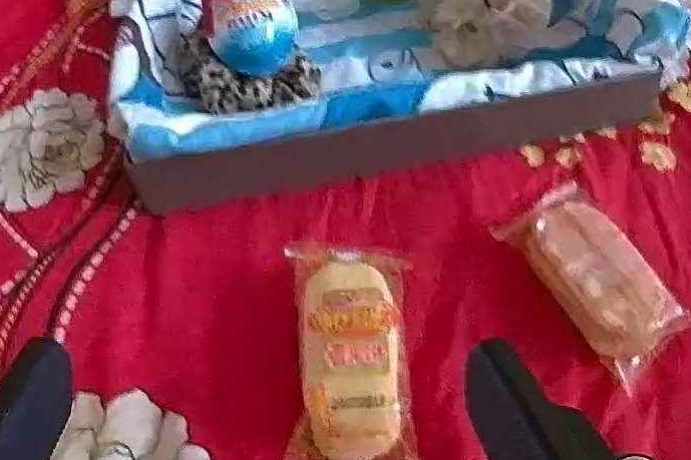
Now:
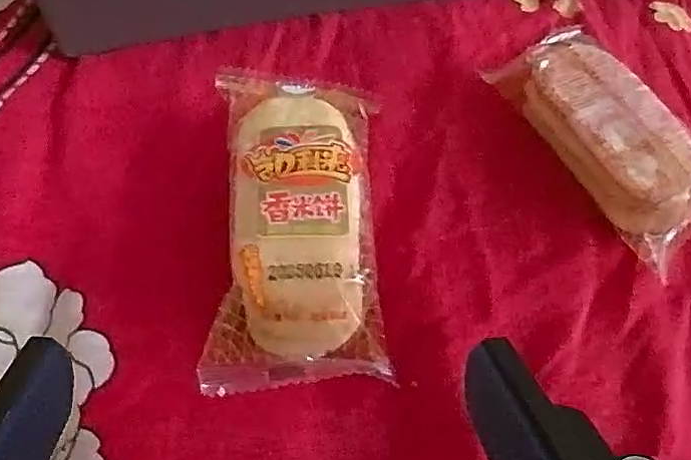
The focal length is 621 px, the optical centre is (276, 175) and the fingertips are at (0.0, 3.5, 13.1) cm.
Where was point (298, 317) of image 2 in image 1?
[354, 434]
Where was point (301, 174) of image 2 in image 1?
[354, 329]
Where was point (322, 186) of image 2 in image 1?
[369, 337]
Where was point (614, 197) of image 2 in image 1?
[593, 331]
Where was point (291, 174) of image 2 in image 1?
[346, 329]
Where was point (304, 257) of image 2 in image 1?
[357, 391]
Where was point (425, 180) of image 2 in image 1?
[448, 325]
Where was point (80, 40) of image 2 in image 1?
[165, 204]
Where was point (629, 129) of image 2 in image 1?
[606, 277]
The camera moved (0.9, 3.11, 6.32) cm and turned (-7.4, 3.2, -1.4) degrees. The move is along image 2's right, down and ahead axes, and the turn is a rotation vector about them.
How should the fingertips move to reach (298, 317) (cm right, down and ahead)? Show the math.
Match in image 1: (354, 434)
Lens distortion: too large to triangulate
Depth ~ 17.0 cm
Right of the camera = (x - centre x) * depth / focal length = (298 - 276) * 17.0 / 621 = 0.6 cm
Down from the camera = (y - centre y) * depth / focal length = (317 - 175) * 17.0 / 621 = 3.9 cm
Offset = (right, down, depth) - fingertips = (0.6, 3.9, 17.0) - (0.0, 3.5, 13.1) = (0.6, 0.4, 3.9) cm
Between the fingers? no
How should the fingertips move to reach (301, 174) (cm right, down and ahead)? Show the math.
Match in image 1: (354, 329)
Lens distortion: too large to triangulate
Depth ~ 19.1 cm
Right of the camera = (x - centre x) * depth / focal length = (301 - 276) * 19.1 / 621 = 0.8 cm
Down from the camera = (y - centre y) * depth / focal length = (174 - 175) * 19.1 / 621 = 0.0 cm
Offset = (right, down, depth) - fingertips = (0.8, 0.0, 19.1) - (0.0, 3.5, 13.1) = (0.8, -3.5, 6.0) cm
Between the fingers? no
